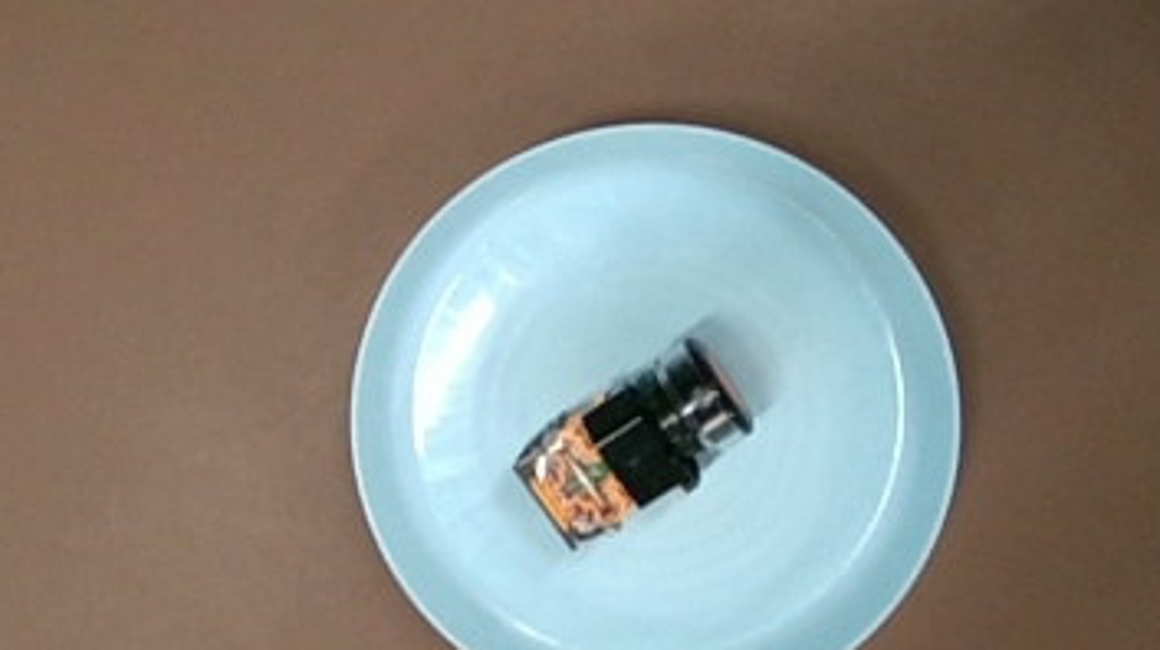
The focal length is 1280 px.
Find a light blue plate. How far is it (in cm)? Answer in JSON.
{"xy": [599, 247], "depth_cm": 39.3}
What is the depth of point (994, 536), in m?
0.401
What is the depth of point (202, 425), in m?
0.423
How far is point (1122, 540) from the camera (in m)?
0.397
